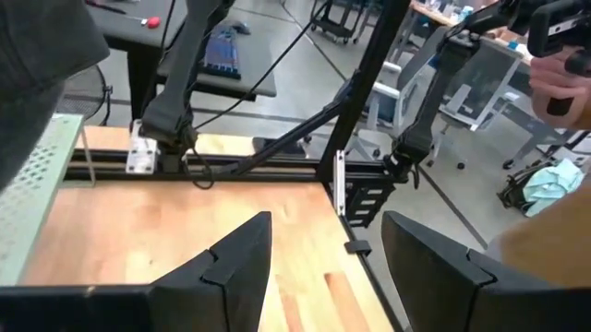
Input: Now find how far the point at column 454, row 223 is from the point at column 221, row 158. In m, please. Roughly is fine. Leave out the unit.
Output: 2.2
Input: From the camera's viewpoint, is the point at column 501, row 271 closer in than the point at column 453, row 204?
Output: yes
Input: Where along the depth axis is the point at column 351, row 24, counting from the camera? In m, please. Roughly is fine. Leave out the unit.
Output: 5.0
